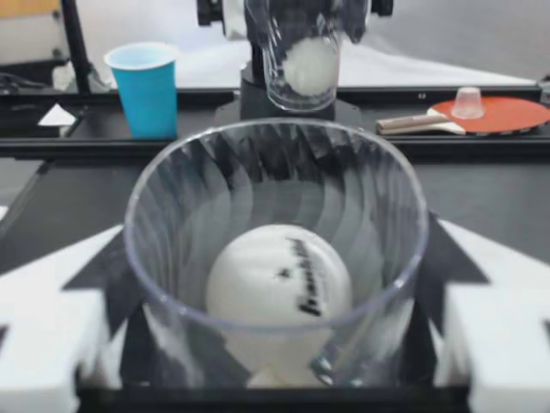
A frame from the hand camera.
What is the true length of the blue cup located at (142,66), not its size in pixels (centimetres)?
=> It comes to about 13 cm.
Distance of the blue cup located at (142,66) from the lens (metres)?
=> The camera is 0.67 m from the blue cup located at (142,66).
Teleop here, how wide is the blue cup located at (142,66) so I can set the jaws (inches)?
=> I'd put it at 3 in.
